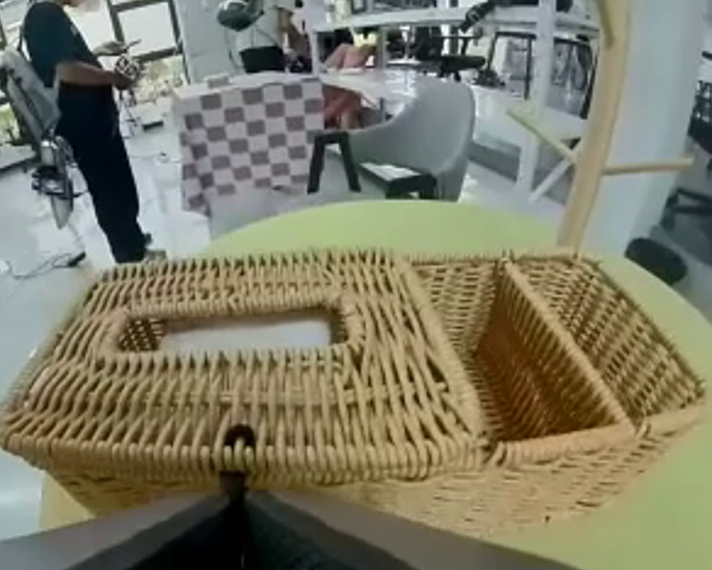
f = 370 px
Let me know the depth of the surface at (154,237). Reply in plain English.
Answer: The depth is 1.92 m.
Does the surface at (503,232) or the surface at (98,213) sit farther from the camera? Reply in plain English.
Answer: That's the surface at (98,213).
Between the surface at (537,210) and the surface at (481,344), which is at greater depth? Reply in plain English.
Answer: Looks like the surface at (537,210).
How far is the surface at (147,232) from me, looking through this camera? Reply in plain English.
Answer: I'd estimate 1.91 m.
